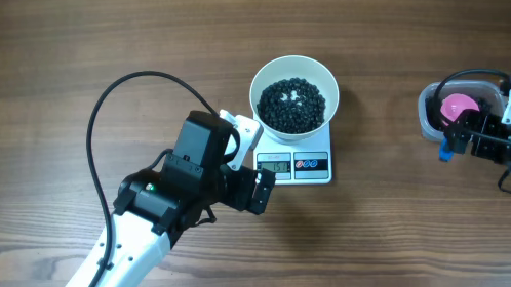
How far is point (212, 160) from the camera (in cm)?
57.3
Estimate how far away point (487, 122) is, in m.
0.684
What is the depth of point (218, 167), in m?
0.587
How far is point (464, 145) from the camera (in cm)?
71.1
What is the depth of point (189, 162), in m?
0.552
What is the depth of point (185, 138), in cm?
54.7
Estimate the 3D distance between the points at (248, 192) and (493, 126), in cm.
36.9
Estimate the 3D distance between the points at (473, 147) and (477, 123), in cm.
3.7
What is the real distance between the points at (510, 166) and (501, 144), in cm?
5.7
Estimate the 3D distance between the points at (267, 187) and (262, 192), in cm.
1.1
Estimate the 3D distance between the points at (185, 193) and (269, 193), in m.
0.186
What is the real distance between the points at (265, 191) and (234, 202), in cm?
4.7
